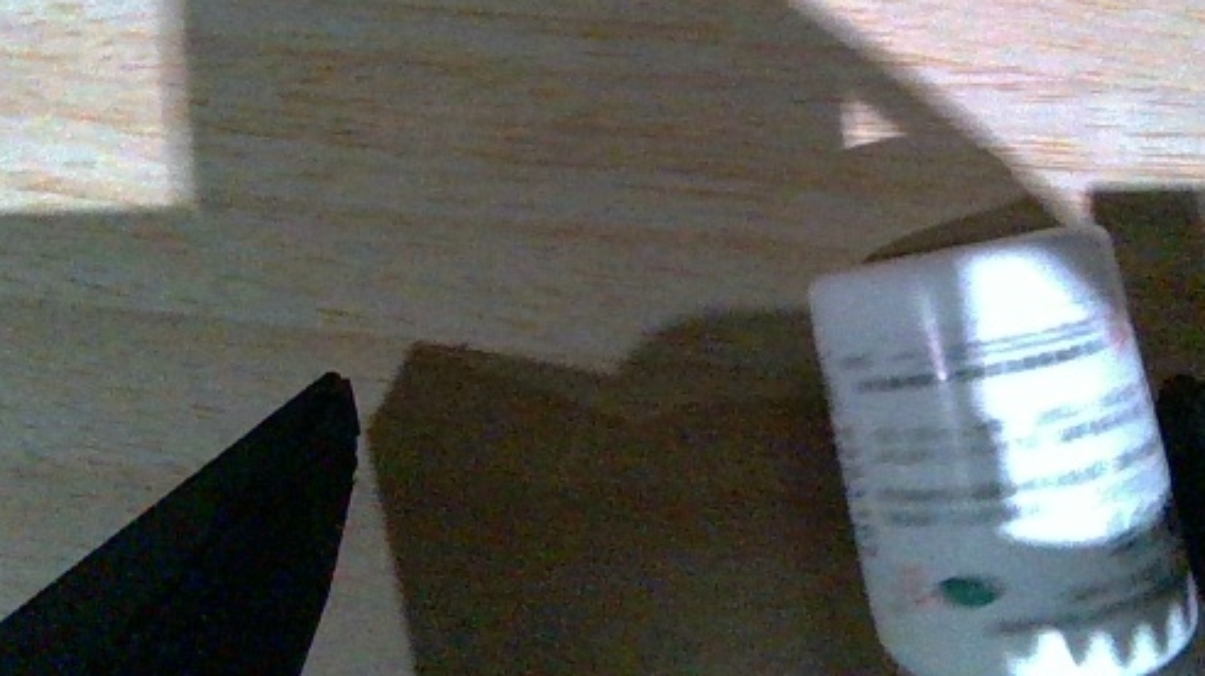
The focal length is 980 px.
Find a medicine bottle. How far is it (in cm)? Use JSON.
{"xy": [1000, 454], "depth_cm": 8.6}
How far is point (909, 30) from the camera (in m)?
0.112
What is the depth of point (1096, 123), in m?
0.112
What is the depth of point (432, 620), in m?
0.104
